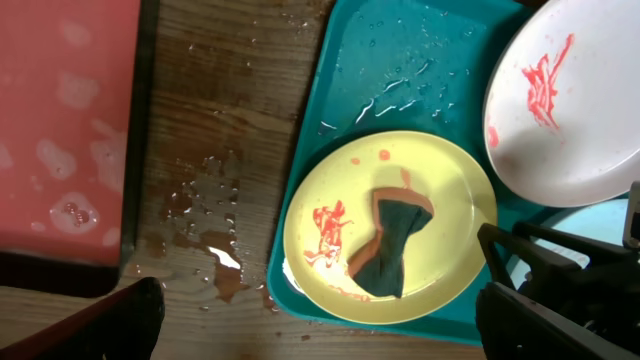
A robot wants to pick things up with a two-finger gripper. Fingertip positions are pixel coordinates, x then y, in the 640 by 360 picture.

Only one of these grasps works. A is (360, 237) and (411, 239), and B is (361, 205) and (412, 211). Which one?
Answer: A

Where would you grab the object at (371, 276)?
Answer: [[361, 230], [411, 243]]

